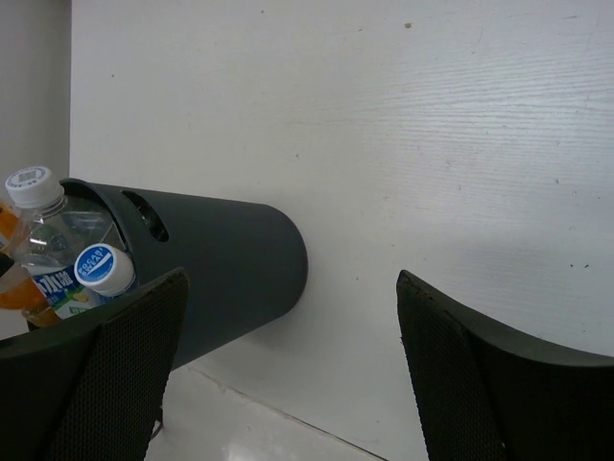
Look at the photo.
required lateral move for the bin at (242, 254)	Left.
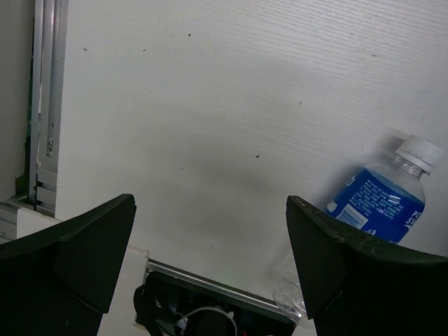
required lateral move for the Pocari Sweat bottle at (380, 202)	Right.
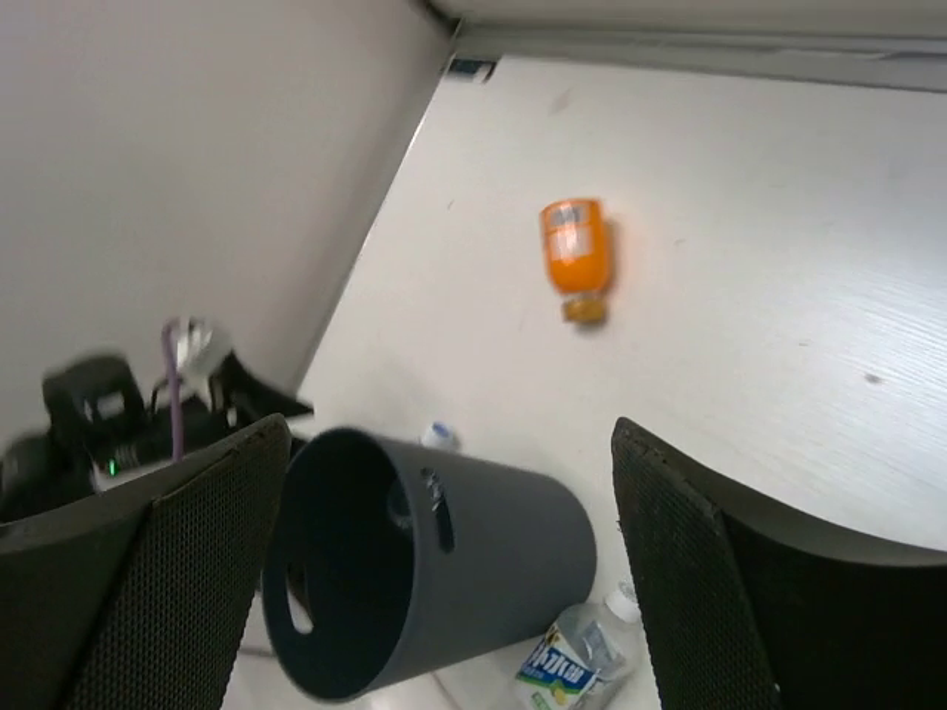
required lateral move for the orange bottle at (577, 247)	Right.
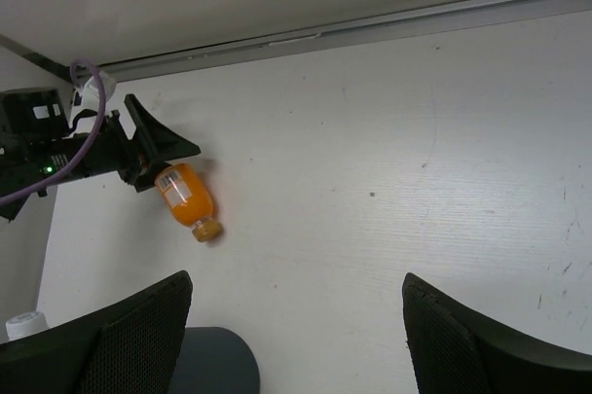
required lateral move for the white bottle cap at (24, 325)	Left.
